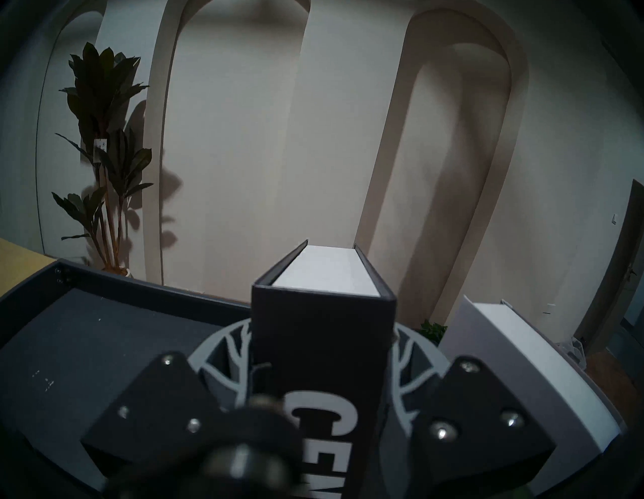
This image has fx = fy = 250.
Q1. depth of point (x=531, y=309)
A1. 1.617 meters.

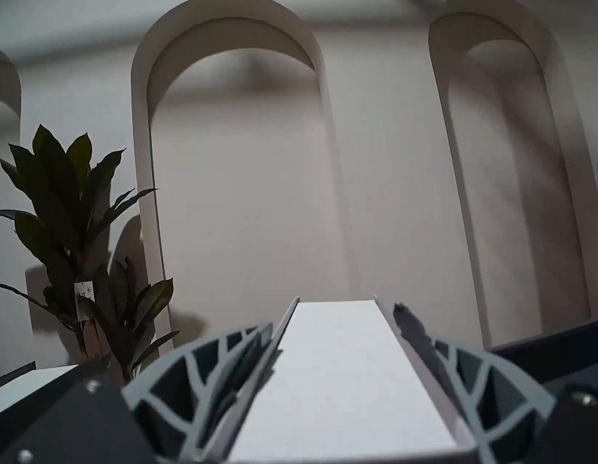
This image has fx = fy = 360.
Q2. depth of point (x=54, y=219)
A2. 1.078 meters.

